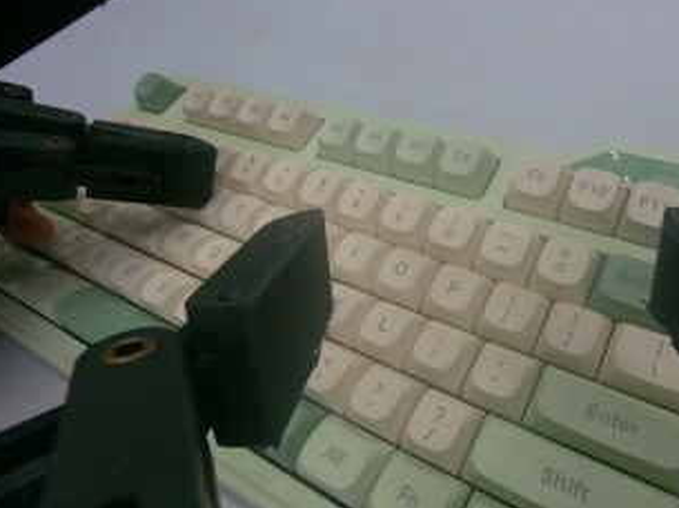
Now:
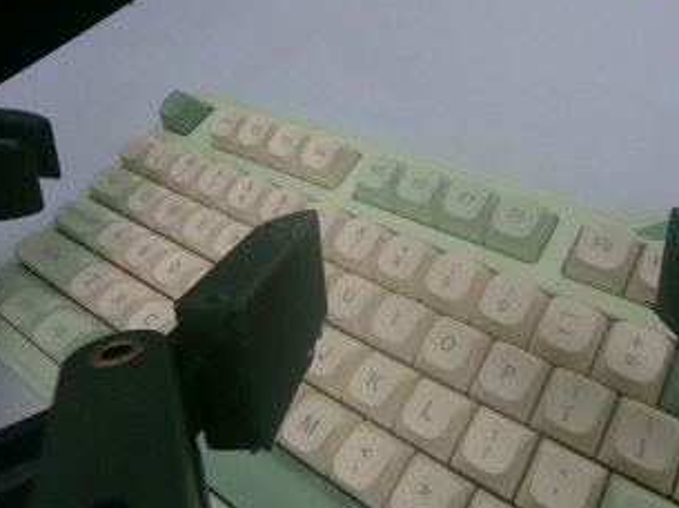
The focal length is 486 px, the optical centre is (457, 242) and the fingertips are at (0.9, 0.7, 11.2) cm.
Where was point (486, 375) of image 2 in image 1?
[435, 292]
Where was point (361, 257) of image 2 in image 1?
[324, 203]
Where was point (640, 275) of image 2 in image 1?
[569, 199]
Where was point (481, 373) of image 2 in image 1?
[431, 290]
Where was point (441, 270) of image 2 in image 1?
[395, 208]
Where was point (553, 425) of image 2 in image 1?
[493, 328]
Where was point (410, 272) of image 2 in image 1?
[367, 212]
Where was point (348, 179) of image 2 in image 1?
[312, 141]
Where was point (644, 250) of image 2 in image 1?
[573, 178]
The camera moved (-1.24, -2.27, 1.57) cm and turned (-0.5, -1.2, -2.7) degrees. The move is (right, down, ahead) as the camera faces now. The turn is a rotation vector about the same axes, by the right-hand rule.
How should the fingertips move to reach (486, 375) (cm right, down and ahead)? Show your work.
Match in image 1: (435, 292)
Lens distortion: small
Corrected for the turn = (435, 292) rotated by (0.5, 1.2, 2.7) degrees = (443, 287)
Disparity in y = 287 - 375 = -88 px
Pixels from centre = 287 - 242 = 45 px
Depth = (focal length × move down - pixels from centre × move ahead) / disparity = (486 × (-2.27) - 45 × 1.57) / (-88) = (-1103.22 - 70.65) / (-88) = -1173.87 / (-88) = 13.3 cm
Right of the camera = (x - centre x) × depth / focal length = (486 - 457) × 13.3 / 486 = 0.8 cm
Down from the camera = (y - centre y) × depth / focal length = (375 - 242) × 13.3 / 486 = 3.6 cm
From the fingertips = (right, down, depth) - fingertips = (0.8, 3.6, 13.3) - (0.9, 0.7, 11.2) = (-0.1, 2.9, 2.1) cm
Between the fingers? no
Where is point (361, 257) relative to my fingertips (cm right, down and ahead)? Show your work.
Match in image 1: (324, 203)
Lens distortion: small
Corrected for the turn = (324, 203) rotated by (0.5, 1.2, 2.7) degrees = (337, 193)
Disparity in y = 193 - 257 = -64 px
Pixels from centre = 193 - 242 = -49 px
Depth = (focal length × move down - pixels from centre × move ahead) / disparity = (486 × (-2.27) - (-49) × 1.57) / (-64) = (-1103.22 - (-76.93)) / (-64) = -1026.29 / (-64) = 16.0 cm
Right of the camera = (x - centre x) × depth / focal length = (361 - 457) × 16.0 / 486 = -3.2 cm
Down from the camera = (y - centre y) × depth / focal length = (257 - 242) × 16.0 / 486 = 0.5 cm
From the fingertips = (right, down, depth) - fingertips = (-3.2, 0.5, 16.0) - (0.9, 0.7, 11.2) = (-4.1, -0.2, 4.8) cm
Between the fingers? no
